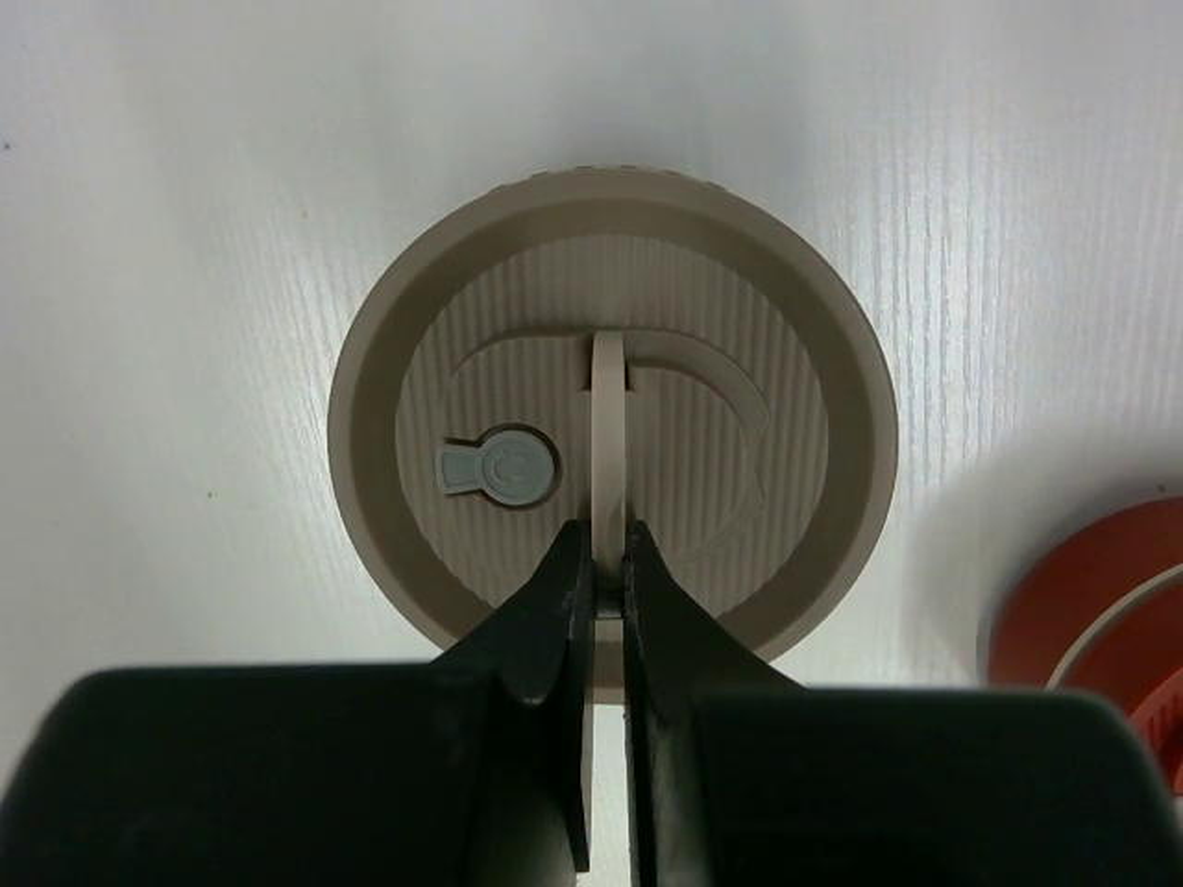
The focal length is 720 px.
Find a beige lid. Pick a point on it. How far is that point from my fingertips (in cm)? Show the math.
Where the fingertips would meet: pixel (605, 537), depth ≈ 14.9 cm
Beige lid: pixel (762, 405), depth ≈ 14.3 cm
Forward = object depth − fingertip depth = 14.3 − 14.9 = -0.6 cm
Right of the fingertips ≈ 3.1 cm
Down from the fingertips ≈ -2.7 cm
Straight-line distance = √(forward² + right² + down²) = √((-0.6)² + 3.1² + (-2.7)²) = 4.2 cm
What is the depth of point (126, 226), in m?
0.21
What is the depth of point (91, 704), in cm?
3.4
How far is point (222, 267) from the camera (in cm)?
21.0
